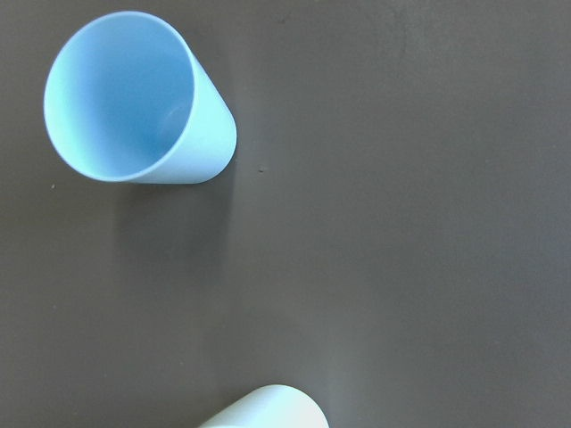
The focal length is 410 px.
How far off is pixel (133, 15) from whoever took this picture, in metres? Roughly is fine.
0.18
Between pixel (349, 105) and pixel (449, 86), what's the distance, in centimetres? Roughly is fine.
6
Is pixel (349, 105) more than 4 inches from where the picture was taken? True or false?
true
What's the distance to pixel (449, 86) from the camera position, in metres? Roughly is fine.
0.23
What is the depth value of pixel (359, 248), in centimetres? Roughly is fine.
24
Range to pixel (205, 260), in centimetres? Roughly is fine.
26
